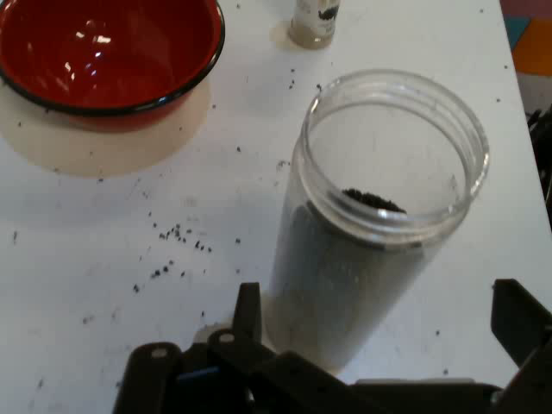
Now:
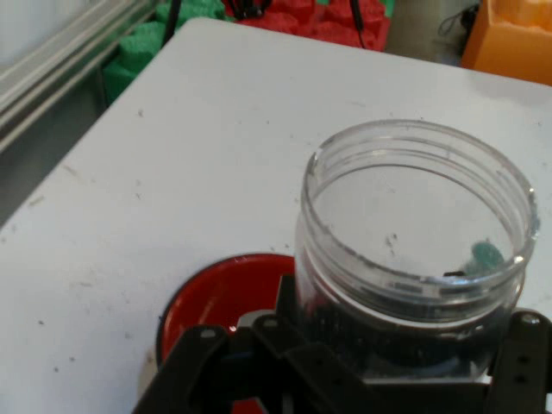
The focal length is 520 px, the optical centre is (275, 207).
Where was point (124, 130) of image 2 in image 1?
out of view
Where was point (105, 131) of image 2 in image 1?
out of view
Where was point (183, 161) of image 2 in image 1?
out of view
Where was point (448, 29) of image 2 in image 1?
out of view
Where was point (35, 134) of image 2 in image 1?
out of view
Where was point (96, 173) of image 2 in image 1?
out of view
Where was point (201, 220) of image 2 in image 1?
out of view
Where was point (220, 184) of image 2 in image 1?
out of view
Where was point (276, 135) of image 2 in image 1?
out of view
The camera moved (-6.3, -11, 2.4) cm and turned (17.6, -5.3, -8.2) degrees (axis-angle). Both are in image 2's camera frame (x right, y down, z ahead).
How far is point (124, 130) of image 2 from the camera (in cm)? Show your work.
Same point in image 1: out of view, so can't triangulate
Depth by eye: about 61.9 cm
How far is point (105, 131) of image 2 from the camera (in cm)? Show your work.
Same point in image 1: out of view, so can't triangulate
Depth by eye: about 61.3 cm
